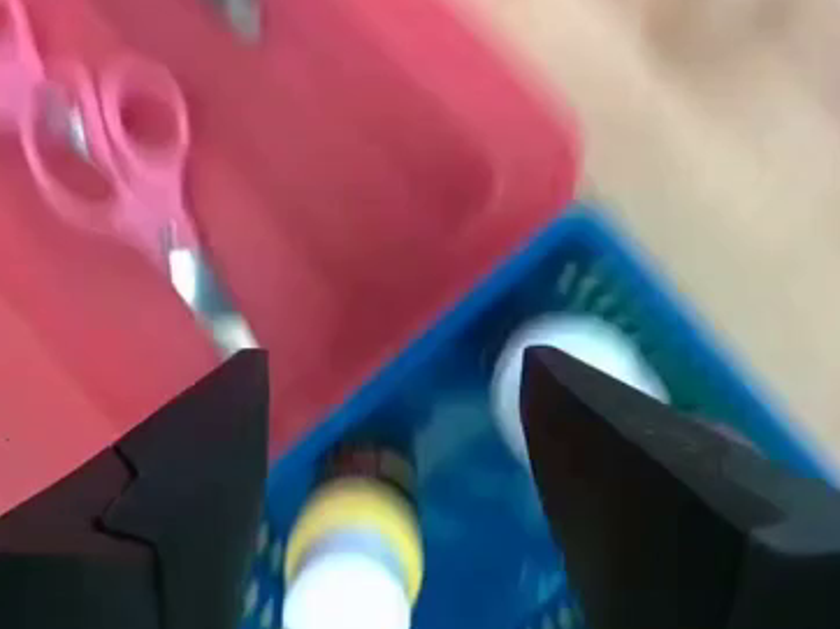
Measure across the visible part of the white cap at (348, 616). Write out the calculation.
Actual size ≈ 2.6 cm
Edge pixels: (284, 616), (409, 616)
Size in pixels = 409 - 284 = 125 px
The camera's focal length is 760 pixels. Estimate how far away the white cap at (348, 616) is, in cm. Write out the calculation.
Distance from the camera = focal length · actual size / size in pixels = 760 · 2.6 / 125 = 15.8 cm
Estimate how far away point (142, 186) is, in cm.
25.5
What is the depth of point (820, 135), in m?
0.247
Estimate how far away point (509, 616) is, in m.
0.254
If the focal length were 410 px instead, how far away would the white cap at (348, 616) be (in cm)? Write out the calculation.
Distance from the camera = focal length · actual size / size in pixels = 410 · 2.6 / 125 = 8.5 cm
